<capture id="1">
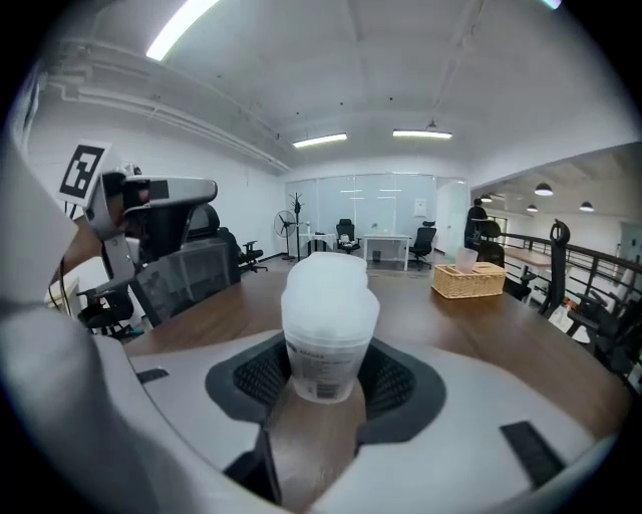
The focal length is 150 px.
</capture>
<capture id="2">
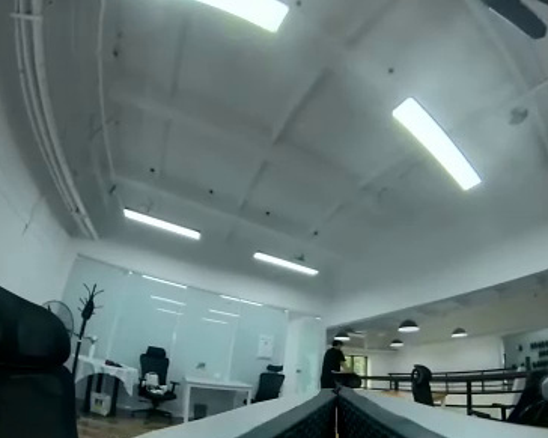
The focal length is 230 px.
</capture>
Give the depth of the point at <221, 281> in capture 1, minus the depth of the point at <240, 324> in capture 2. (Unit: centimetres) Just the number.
-347.1
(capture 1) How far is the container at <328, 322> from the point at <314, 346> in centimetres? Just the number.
1.7
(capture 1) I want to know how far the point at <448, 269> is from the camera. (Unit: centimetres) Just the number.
48.4
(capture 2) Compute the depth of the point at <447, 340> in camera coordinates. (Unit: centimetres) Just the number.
399.0
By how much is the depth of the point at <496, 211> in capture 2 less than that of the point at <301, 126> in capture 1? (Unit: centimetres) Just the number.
64.4
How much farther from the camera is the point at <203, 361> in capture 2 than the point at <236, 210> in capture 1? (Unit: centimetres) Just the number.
48.3
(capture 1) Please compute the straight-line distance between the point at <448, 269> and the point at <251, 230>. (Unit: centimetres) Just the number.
382.6
